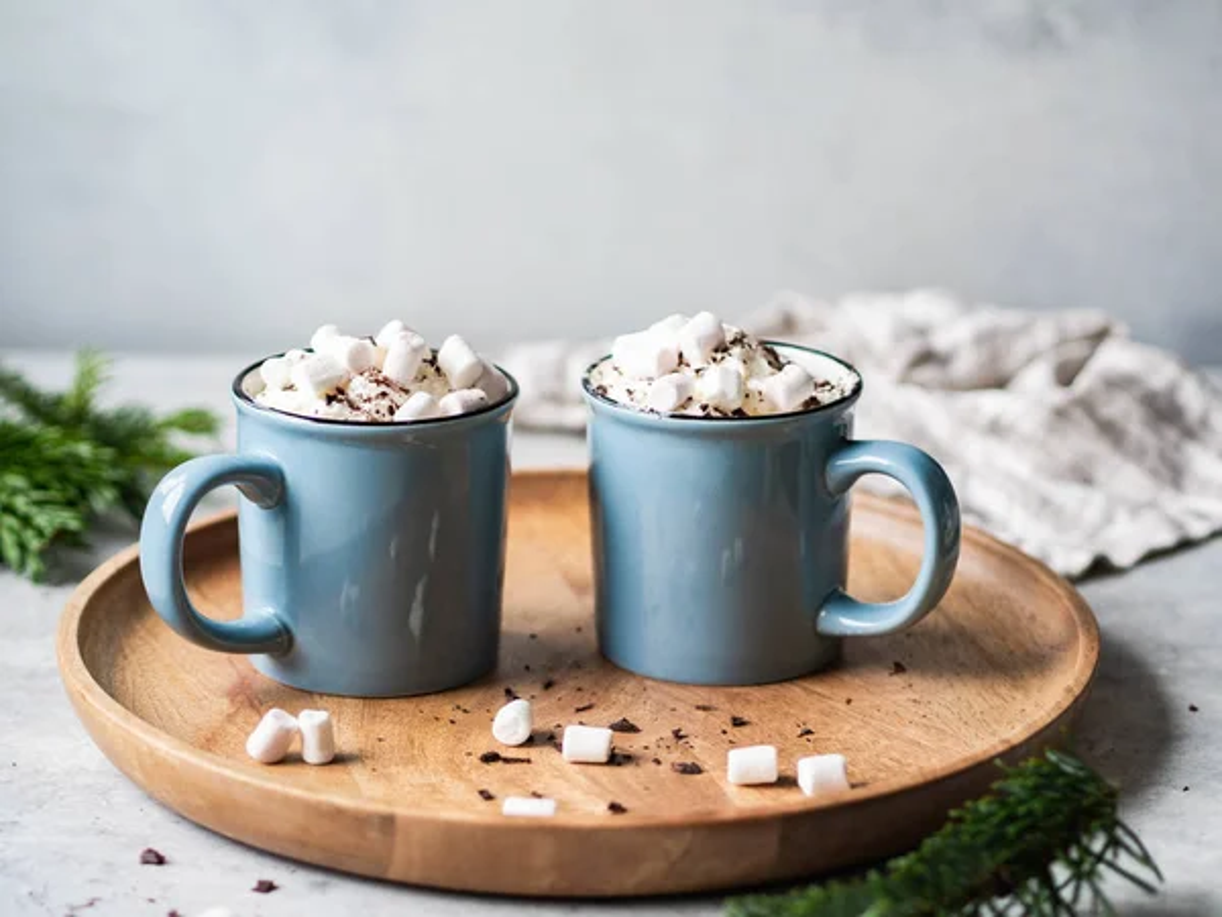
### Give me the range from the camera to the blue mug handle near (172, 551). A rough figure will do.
77 centimeters

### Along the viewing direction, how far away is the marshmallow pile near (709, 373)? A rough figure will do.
79 centimeters

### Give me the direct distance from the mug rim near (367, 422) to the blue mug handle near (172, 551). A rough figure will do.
7 centimeters

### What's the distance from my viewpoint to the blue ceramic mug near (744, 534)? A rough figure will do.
80 centimeters

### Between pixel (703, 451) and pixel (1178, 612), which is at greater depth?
pixel (1178, 612)

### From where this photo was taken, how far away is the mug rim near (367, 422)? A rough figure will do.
78 centimeters

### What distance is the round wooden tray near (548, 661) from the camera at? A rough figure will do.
84 centimeters

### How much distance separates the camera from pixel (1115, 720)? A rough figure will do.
83 centimeters

